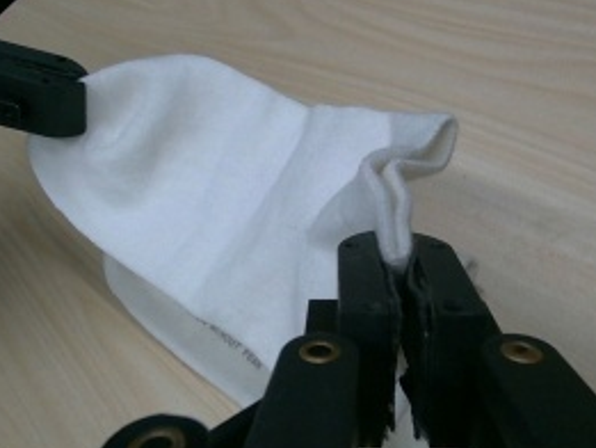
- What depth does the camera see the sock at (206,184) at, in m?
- Maybe 0.179 m.
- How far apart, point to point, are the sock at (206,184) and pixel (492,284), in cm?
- Roughly 10.5 cm.
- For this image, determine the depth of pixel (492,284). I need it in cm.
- The depth is 16.2 cm.
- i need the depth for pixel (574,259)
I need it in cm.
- About 15.5 cm from the camera.
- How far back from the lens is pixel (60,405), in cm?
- It's roughly 21.1 cm from the lens.
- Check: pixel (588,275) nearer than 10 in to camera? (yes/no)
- yes
